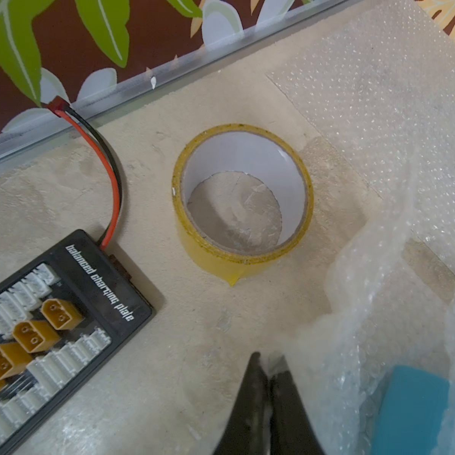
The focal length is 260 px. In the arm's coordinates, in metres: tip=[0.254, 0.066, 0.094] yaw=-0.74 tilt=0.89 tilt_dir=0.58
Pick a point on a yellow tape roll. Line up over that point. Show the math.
Yellow tape roll: pixel (231, 264)
Where the gripper would land: (230, 354)
Gap right in the image ≈ -0.009 m
Gap up in the image ≈ 0.046 m
Image right, in the arm's axes = (cos(yaw), sin(yaw)) = (cos(-0.74), sin(-0.74)) = (0.738, -0.674)
Image up, in the arm's axes = (-sin(yaw), cos(yaw)) = (0.674, 0.738)
Move = gap right × image right + gap up × image up = -0.009 × (0.738, -0.674) + 0.046 × (0.674, 0.738) = (0.024, 0.040) m
New position = tip + move = (0.254, 0.066) + (0.024, 0.040) = (0.278, 0.106) m
Distance to move = √(0.024² + 0.040²) = 0.047 m
Lined up before the move (within 0.02 m)? 0.047 ≥ 0.02, so no
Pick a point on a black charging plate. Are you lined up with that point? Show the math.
Black charging plate: pixel (93, 284)
Where the gripper would land: (230, 354)
Gap right in the image ≈ -0.083 m
Gap up in the image ≈ 0.036 m
Image right, in the arm's axes = (cos(yaw), sin(yaw)) = (cos(-0.74), sin(-0.74)) = (0.738, -0.674)
Image up, in the arm's axes = (-sin(yaw), cos(yaw)) = (0.674, 0.738)
Move = gap right × image right + gap up × image up = -0.083 × (0.738, -0.674) + 0.036 × (0.674, 0.738) = (-0.037, 0.083) m
New position = tip + move = (0.254, 0.066) + (-0.037, 0.083) = (0.217, 0.149) m
Distance to move = √((-0.037)² + 0.083²) = 0.091 m
Lined up (within 0.02 m)? 0.091 ≥ 0.02, so no
